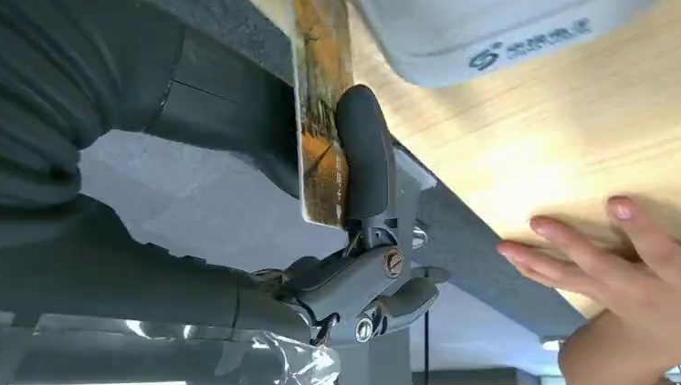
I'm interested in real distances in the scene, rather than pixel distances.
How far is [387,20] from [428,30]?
0.046ft

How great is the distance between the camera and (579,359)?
0.363 m

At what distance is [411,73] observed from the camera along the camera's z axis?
0.142m

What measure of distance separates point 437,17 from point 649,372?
1.184 feet

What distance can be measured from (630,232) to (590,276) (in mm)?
49

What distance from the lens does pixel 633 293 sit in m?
0.267

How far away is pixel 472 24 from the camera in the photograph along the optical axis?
0.402 ft

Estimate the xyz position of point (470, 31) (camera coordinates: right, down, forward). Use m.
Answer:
(0.042, -0.051, 0.124)

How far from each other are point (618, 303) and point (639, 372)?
0.094 m

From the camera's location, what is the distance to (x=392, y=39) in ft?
0.435

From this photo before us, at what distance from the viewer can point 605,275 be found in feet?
0.873

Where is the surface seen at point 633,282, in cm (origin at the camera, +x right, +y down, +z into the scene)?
(20.2, 6.2, 26.3)

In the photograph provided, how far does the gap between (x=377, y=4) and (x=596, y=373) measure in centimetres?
38.6

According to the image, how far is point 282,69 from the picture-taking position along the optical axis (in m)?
1.183

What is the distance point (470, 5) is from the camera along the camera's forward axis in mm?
119

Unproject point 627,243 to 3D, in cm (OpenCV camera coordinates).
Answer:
(20.9, 3.7, 27.8)

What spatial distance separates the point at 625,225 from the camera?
0.791 feet
